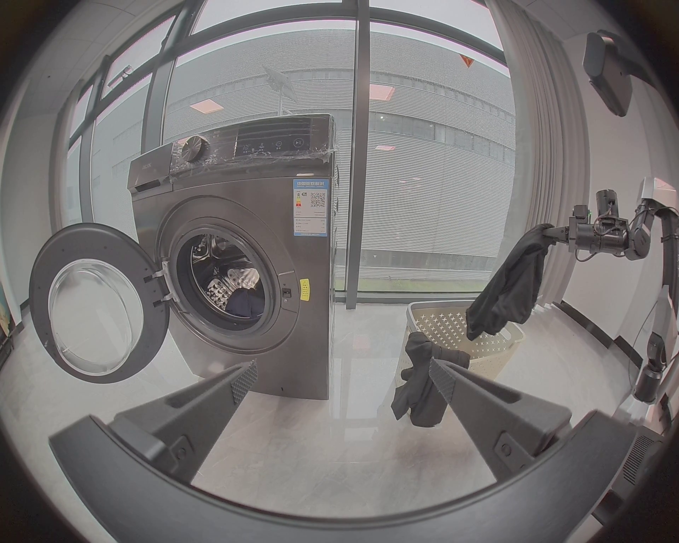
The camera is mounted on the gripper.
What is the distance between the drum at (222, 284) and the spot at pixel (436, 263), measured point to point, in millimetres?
around 1268 mm
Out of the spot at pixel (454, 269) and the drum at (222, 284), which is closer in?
the drum at (222, 284)
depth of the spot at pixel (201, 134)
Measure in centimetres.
around 27.7 cm
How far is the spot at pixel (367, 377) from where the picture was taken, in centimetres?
around 69.6 cm
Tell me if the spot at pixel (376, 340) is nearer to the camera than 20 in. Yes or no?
no
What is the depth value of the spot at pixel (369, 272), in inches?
around 48.2 in
